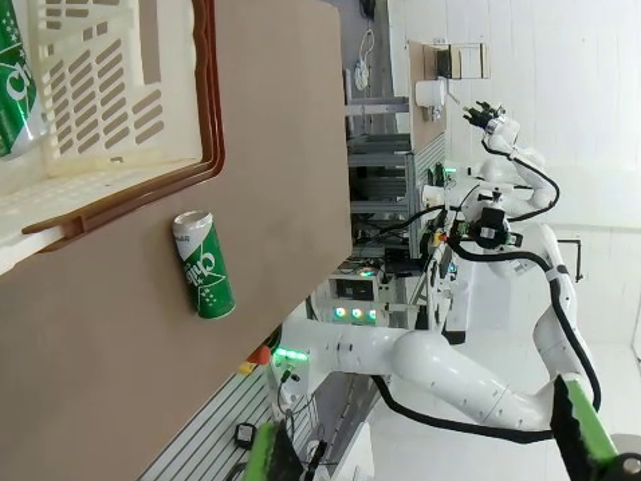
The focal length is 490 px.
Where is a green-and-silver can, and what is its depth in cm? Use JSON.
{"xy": [195, 232], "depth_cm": 53.7}
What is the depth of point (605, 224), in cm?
438.4
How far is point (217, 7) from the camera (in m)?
0.560
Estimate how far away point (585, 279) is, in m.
4.685
